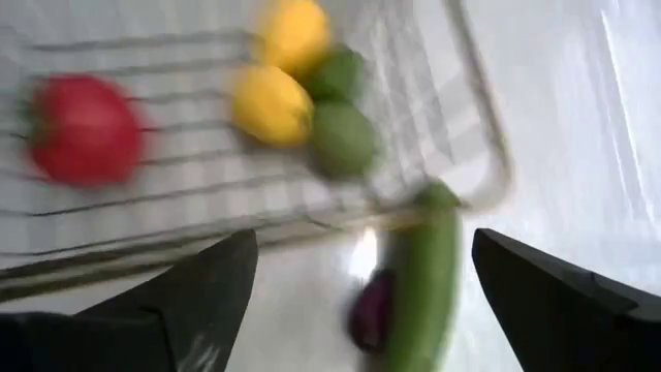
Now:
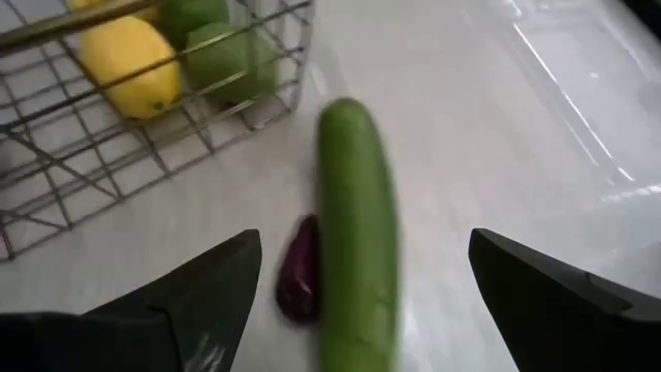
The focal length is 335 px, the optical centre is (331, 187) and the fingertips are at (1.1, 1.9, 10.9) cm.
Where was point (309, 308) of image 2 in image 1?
[372, 341]
